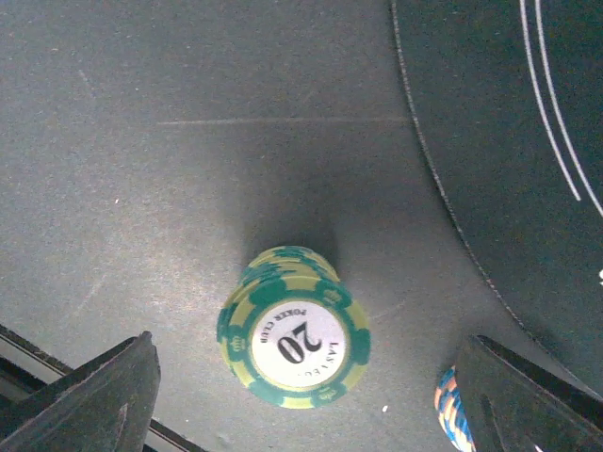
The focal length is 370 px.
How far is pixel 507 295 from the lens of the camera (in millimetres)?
150

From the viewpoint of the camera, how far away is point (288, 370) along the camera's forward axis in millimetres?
100

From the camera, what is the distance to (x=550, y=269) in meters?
0.15

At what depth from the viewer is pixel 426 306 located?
153mm

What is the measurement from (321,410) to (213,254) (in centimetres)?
8.4

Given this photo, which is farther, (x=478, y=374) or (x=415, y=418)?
(x=415, y=418)

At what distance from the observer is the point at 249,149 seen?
142 mm

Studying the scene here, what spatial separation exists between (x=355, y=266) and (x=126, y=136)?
10.3 cm

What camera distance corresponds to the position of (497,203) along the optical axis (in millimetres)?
143

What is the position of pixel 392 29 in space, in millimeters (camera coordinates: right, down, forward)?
(35, -72, 133)

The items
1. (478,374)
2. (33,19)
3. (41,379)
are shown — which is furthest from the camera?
(41,379)

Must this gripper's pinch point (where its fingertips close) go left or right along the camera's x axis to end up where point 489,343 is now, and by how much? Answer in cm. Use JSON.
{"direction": "right", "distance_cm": 4.1}

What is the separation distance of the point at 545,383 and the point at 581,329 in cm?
11.6

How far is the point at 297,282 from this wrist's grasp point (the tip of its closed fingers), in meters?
0.02

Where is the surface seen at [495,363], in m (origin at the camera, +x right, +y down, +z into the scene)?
(0.041, 0.028, 0.076)

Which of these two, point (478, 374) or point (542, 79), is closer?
point (478, 374)

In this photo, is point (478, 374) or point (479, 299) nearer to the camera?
point (478, 374)

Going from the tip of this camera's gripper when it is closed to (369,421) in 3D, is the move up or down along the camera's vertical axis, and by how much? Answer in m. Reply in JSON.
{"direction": "down", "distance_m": 0.053}

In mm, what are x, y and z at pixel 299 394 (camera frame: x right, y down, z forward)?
(0, 46, 102)

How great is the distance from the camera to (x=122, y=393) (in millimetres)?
77

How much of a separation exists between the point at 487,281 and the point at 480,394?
78mm

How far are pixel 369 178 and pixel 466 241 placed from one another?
0.05 metres

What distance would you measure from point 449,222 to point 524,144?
40mm

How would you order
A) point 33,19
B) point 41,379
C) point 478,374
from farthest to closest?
point 41,379, point 33,19, point 478,374

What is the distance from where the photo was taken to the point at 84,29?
0.13 meters

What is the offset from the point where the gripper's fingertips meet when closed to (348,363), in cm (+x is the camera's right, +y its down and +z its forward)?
(1.1, 0.4, 0.5)

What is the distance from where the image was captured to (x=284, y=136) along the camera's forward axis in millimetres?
141
